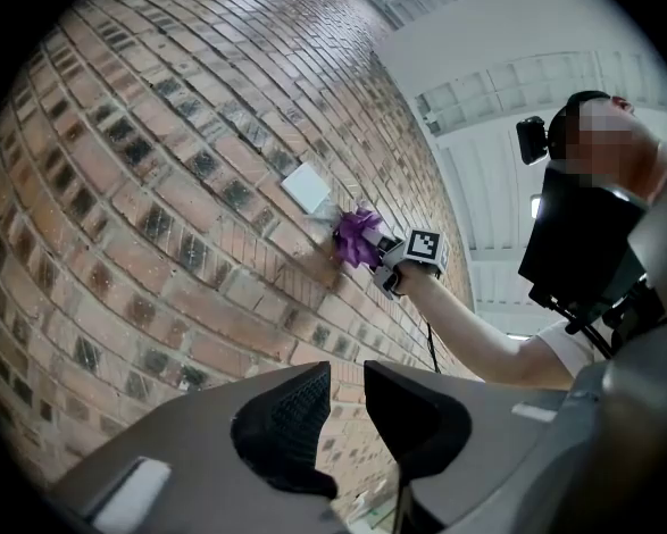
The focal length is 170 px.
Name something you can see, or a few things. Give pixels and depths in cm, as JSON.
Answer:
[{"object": "cloth", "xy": [356, 235], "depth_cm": 40.4}, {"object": "panel", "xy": [308, 186], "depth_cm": 35.6}]

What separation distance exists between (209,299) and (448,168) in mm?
1875

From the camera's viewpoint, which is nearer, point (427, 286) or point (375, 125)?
point (427, 286)

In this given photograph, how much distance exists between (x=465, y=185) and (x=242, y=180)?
6.035 feet

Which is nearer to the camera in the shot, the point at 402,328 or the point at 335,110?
the point at 335,110

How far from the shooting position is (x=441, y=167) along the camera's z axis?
1.04m

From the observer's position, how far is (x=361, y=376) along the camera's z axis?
46.6 cm

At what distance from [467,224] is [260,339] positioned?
215.8cm

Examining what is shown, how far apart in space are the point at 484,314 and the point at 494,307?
238 mm

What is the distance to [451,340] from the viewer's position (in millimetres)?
254

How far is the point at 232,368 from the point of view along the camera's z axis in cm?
25.8

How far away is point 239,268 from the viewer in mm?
277

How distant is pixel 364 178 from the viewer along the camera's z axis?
1.589 feet

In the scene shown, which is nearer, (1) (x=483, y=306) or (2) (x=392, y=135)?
(2) (x=392, y=135)

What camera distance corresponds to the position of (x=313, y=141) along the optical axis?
369 mm

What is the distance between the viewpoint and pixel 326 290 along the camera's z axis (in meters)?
0.39

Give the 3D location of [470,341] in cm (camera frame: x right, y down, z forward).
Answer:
(23.7, 12.9, 23.2)

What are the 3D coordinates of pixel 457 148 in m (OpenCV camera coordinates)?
(1.031, -1.013, 1.076)
